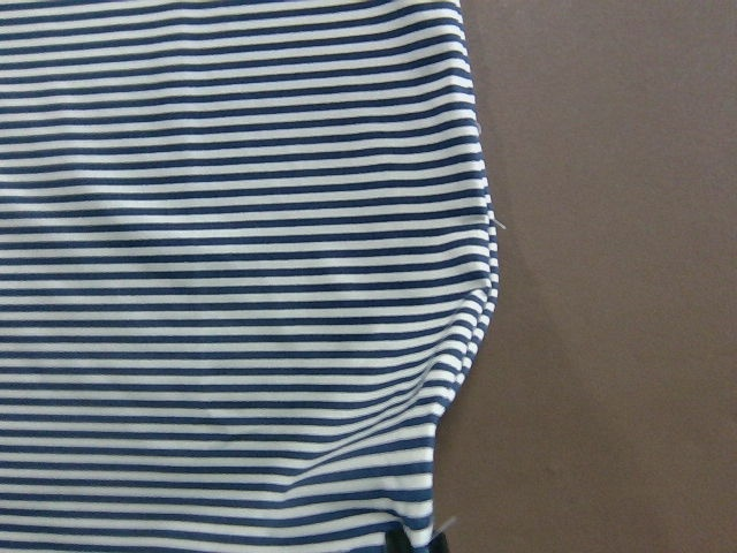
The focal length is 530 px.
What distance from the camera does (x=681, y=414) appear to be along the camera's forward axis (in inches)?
7.40

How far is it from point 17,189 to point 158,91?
69 millimetres

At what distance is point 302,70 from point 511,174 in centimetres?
8.9

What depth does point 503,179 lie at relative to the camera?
19.7 cm

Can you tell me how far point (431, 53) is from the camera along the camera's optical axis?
0.652 ft

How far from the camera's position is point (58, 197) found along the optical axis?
0.209 m

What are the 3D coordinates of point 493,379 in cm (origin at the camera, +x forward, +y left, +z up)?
(19.3, -4.5, -3.8)

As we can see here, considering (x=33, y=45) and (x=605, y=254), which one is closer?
(x=605, y=254)

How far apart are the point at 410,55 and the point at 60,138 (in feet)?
0.466

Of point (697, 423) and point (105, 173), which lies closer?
point (697, 423)

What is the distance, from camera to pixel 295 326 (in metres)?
0.199

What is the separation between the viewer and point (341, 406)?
190mm

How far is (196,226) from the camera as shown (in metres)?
0.204

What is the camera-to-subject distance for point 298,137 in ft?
0.667

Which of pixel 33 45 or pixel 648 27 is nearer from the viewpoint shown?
pixel 648 27

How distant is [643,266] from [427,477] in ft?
0.352

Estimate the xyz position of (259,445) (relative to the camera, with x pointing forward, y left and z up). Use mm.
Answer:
(193, 40, -62)

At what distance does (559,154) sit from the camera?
0.196m

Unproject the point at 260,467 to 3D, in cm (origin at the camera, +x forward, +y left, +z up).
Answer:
(19.1, 3.9, -6.9)

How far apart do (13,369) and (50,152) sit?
87 mm

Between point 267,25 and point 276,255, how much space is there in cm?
9.0
